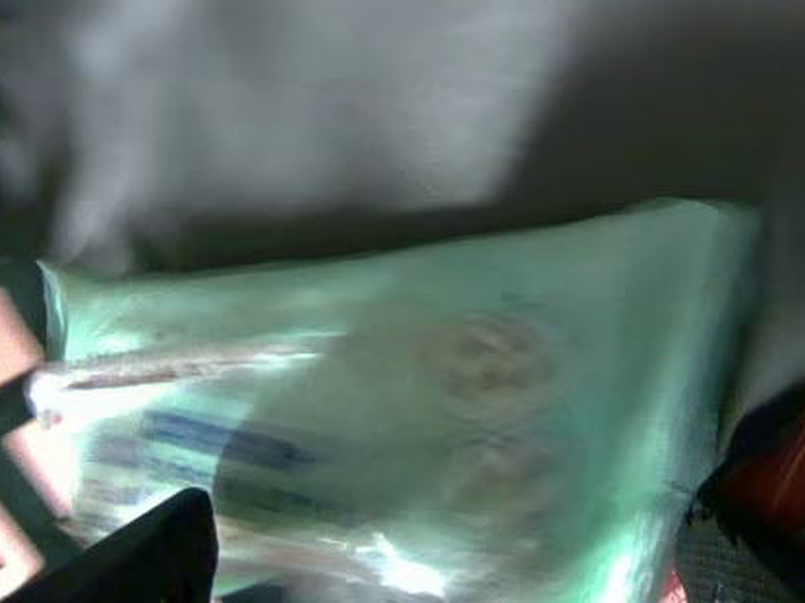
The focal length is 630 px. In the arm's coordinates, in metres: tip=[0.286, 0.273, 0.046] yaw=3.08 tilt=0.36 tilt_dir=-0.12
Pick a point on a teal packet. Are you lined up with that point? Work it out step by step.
Teal packet: pixel (432, 406)
Spot straight below the gripper: (460, 479)
Gap right in the image ~ -0.006 m
Gap up in the image ~ 0.012 m
Image right, in the arm's axes = (cos(yaw), sin(yaw)) = (cos(3.08), sin(3.08)) = (-0.998, 0.062)
Image up, in the arm's axes = (-sin(yaw), cos(yaw)) = (-0.062, -0.998)
Move = gap right * image right + gap up * image up = -0.006 * (-0.998, 0.062) + 0.012 * (-0.062, -0.998) = (0.005, -0.012) m
Target = tip + move = (0.286, 0.273) + (0.005, -0.012) = (0.291, 0.261) m
Distance to move = sqrt(0.005**2 + (-0.012)**2) = 0.013 m
Lined up (within 0.02 m)? 0.013 < 0.02, so yes
